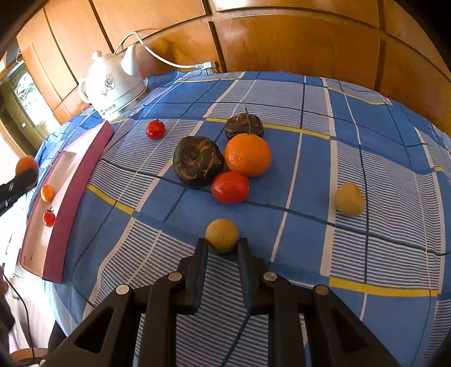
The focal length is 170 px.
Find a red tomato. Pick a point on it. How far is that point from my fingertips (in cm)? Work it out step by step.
Where the fingertips would meet: at (223, 244), depth ≈ 12.9 cm
Red tomato: at (230, 186), depth ≈ 13.5 cm
Ahead = object depth − fingertip depth = 13.5 − 12.9 = 0.6 cm
Right of the fingertips ≈ 0.6 cm
Down from the fingertips ≈ -4.4 cm
Distance = √(ahead² + right² + down²) = √(0.6² + 0.6² + (-4.4)²) = 4.5 cm
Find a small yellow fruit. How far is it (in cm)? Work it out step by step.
Position in the image: (221, 233)
Opposite edges: (211, 246), (233, 223)
Size in pixels = √((233 − 211)² + (246 − 223)²) = 32 px
True size ≈ 2.2 cm
Distance from the camera = focal length × true size / size in pixels = 170 × 2.2 / 32 = 11.7 cm
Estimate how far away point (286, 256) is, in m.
0.11
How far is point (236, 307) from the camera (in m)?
0.10
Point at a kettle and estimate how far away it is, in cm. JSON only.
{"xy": [113, 83], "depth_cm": 27.3}
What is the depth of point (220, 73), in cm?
37.1
